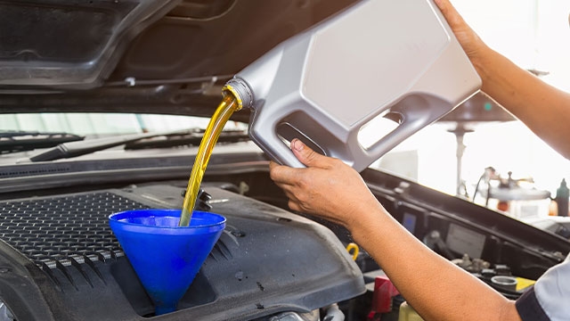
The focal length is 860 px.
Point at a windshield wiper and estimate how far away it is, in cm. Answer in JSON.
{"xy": [119, 141], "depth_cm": 193.1}
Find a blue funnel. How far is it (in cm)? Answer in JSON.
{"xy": [166, 250], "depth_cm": 116.8}
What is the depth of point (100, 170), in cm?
177.2
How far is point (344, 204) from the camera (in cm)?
126.6
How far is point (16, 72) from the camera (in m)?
1.548
